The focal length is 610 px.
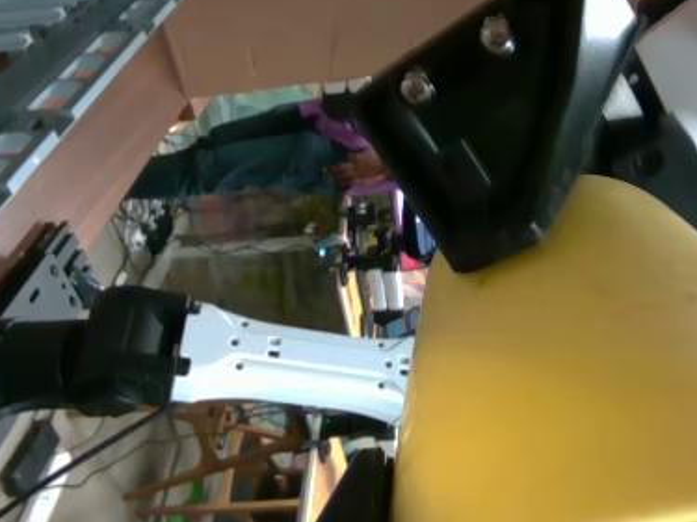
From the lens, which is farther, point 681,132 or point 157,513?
point 157,513

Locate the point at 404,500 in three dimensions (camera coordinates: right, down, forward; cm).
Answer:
(0.7, 2.8, 7.0)

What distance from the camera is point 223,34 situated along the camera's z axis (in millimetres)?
860

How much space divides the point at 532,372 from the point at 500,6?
88mm

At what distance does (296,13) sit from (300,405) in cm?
58.5

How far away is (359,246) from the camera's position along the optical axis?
7.083 feet

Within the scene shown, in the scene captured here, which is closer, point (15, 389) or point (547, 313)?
point (547, 313)

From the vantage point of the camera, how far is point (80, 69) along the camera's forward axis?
0.491m

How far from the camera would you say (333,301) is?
2245mm

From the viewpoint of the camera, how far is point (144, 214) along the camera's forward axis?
2.575 meters

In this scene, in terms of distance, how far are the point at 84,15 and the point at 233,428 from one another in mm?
2283

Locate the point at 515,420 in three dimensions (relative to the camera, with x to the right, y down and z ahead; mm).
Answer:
(18, 17, 64)

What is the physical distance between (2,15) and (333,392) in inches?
14.39

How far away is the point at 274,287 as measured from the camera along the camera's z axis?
2.717 meters

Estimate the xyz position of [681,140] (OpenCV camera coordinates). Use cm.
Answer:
(8.2, -3.0, 14.2)

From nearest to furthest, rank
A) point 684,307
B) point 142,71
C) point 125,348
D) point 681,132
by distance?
point 684,307, point 681,132, point 125,348, point 142,71

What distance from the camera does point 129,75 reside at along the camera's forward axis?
2.428ft

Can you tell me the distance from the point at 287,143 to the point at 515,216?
1.512 metres

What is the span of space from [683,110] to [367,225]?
6.525 ft

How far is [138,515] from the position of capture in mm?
2460

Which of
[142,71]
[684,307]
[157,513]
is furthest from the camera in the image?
[157,513]

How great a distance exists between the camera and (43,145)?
41.1cm

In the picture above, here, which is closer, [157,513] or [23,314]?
[23,314]
